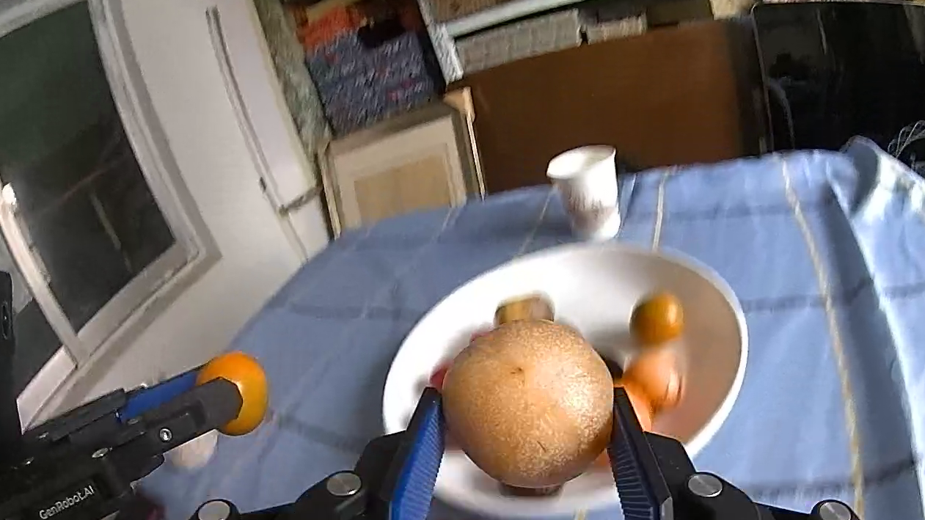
How far does the plate located at (595, 286) sit from the cloth located at (904, 386), in meters?
=> 0.265
Does a 0.09 m opening suffice to grasp the big tan round fruit located at (529, 389) across its width? Answer yes or no.
=> Yes
Work out how far the big tan round fruit located at (529, 389) is from the camera's viewpoint. Give it in meters.
=> 0.105
Which is nearer to the camera, would you say: the cloth located at (904, 386) or the plate?
=> cloth
